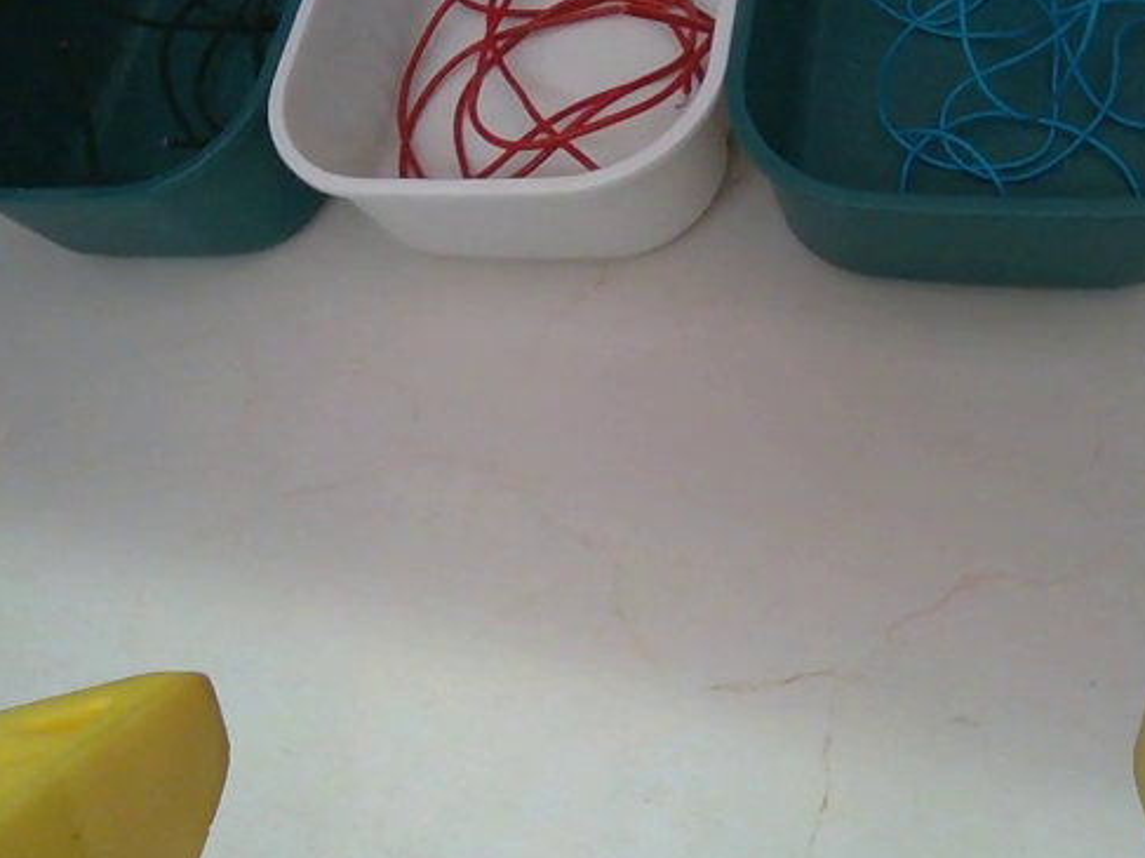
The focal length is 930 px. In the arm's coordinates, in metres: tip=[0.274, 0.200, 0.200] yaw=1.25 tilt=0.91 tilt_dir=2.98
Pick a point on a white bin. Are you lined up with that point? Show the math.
White bin: pixel (509, 208)
Going straight down, the gripper lands at: (812, 780)
Gap right in the image: about -0.083 m
Gap up in the image: about 0.168 m
Image right, in the arm's axes = (cos(yaw), sin(yaw)) = (cos(1.25), sin(1.25)) = (0.315, 0.949)
Image up, in the arm's axes = (-sin(yaw), cos(yaw)) = (-0.949, 0.315)
Move = gap right * image right + gap up * image up = -0.083 * (0.315, 0.949) + 0.168 * (-0.949, 0.315) = (-0.186, -0.026) m
Goal = tip + move = (0.274, 0.200) + (-0.186, -0.026) = (0.088, 0.174) m
Length of the move = sqrt((-0.186)^2 + (-0.026)^2) = 0.188 m
Lined up (within 0.02 m)? 0.188 >= 0.02, so no
